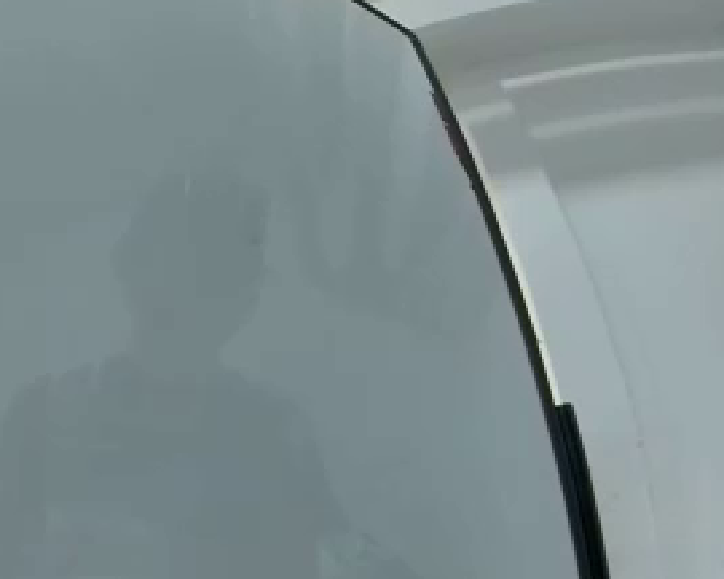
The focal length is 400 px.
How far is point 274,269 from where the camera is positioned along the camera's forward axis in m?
0.220

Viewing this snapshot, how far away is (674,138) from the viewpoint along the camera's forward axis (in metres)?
0.761

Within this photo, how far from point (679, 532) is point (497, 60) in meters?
1.079

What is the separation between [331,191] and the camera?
11.20 inches

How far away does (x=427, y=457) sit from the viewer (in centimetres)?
21.8

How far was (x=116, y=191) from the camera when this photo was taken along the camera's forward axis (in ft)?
0.611

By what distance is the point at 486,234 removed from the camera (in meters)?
0.411

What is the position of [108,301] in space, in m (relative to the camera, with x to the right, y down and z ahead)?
(-0.106, 0.000, 0.158)

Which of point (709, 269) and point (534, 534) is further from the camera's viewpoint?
point (709, 269)

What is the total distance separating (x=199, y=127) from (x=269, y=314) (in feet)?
0.421

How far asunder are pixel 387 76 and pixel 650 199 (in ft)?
1.924

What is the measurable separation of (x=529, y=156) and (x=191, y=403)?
0.809m

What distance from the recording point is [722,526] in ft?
1.451

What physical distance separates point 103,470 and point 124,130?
0.177 metres

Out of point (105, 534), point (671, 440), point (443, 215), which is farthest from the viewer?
point (671, 440)

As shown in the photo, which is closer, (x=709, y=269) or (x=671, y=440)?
(x=671, y=440)

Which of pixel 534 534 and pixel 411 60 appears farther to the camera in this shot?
pixel 411 60

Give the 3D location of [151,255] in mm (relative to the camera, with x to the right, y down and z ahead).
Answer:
(-96, -19, 181)

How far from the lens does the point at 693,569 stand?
1.391 feet

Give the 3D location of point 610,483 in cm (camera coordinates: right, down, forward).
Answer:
(38.0, 27.2, 50.1)

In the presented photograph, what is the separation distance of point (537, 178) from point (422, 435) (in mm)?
686

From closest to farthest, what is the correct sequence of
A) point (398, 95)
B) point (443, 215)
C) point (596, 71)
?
point (443, 215) → point (398, 95) → point (596, 71)

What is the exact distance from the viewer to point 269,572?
135mm
